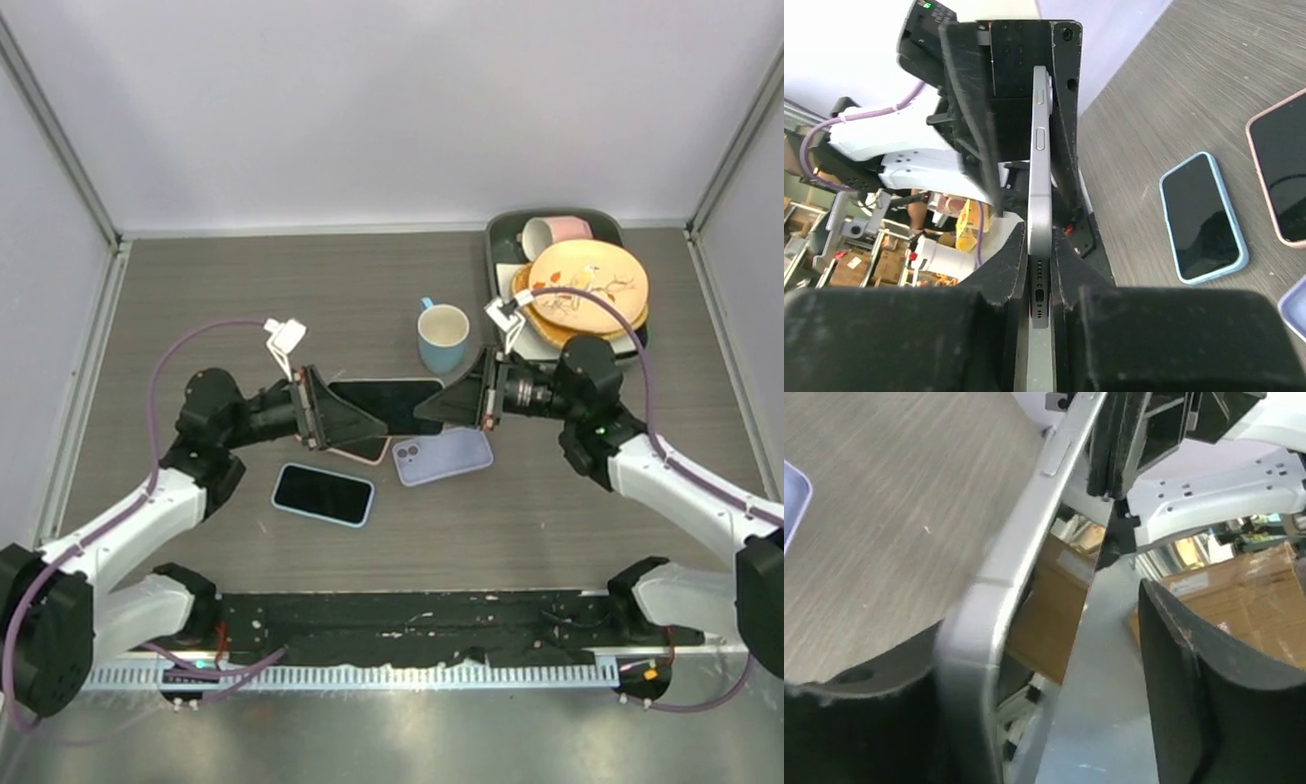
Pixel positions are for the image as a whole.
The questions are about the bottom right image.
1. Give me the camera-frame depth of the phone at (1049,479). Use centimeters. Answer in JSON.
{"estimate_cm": 9}
